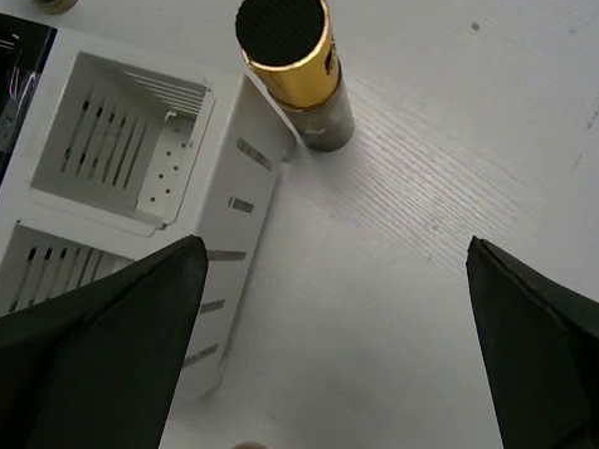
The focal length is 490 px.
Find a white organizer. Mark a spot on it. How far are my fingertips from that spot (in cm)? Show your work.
Where the fingertips would meet: at (335, 249), depth: about 14.9 cm
White organizer: at (145, 150), depth: about 34.2 cm
Forward = object depth - fingertip depth = 34.2 - 14.9 = 19.3 cm
Right of the fingertips: about -14.1 cm
Down from the fingertips: about -4.7 cm
Straight-line distance = sqrt(forward^2 + right^2 + down^2) = sqrt(19.3^2 + (-14.1)^2 + (-4.7)^2) = 24.4 cm
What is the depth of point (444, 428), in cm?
34.4
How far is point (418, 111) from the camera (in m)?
0.372
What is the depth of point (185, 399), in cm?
29.5
